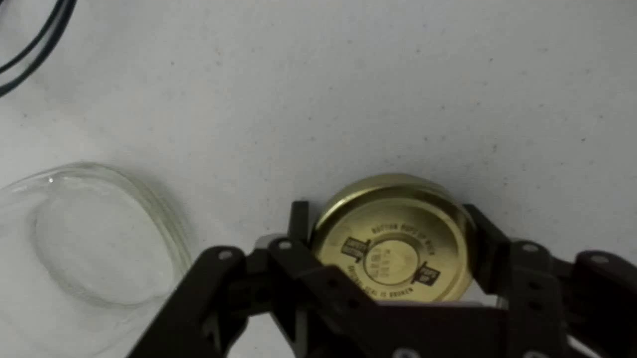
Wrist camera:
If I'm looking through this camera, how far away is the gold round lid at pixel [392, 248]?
approximately 13.6 cm
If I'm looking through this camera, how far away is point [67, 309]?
approximately 19.0 cm
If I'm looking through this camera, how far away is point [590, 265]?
approximately 11.3 cm
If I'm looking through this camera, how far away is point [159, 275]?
approximately 18.2 cm
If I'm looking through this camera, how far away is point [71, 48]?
approximately 15.1 cm
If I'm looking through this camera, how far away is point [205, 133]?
approximately 16.1 cm
